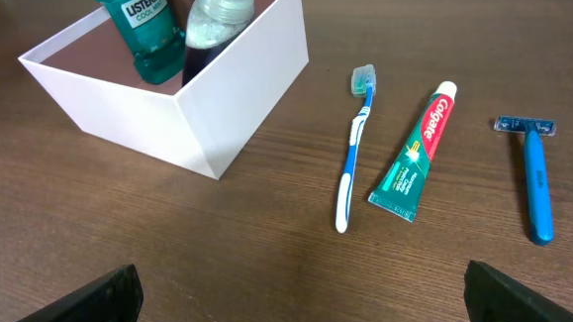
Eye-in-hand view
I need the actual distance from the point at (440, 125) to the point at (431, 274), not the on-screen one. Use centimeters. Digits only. 12.3
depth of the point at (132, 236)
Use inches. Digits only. 10.3
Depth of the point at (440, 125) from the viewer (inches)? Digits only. 10.3
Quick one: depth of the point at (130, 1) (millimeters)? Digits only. 329
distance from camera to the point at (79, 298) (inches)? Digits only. 2.8
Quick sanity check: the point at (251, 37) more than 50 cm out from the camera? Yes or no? No.
